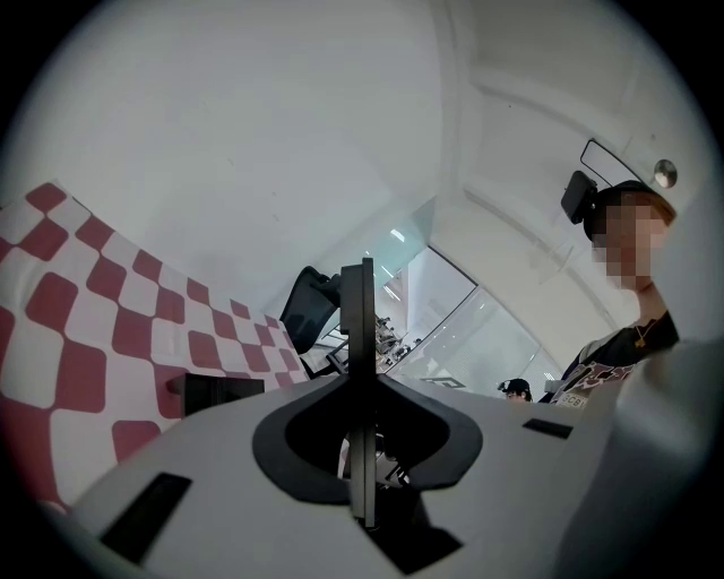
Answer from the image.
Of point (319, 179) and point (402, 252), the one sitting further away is point (402, 252).
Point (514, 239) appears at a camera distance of 6 feet.
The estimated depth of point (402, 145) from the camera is 3 feet.
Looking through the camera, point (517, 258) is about 6 feet away.
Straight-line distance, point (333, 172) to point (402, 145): 2 feet.
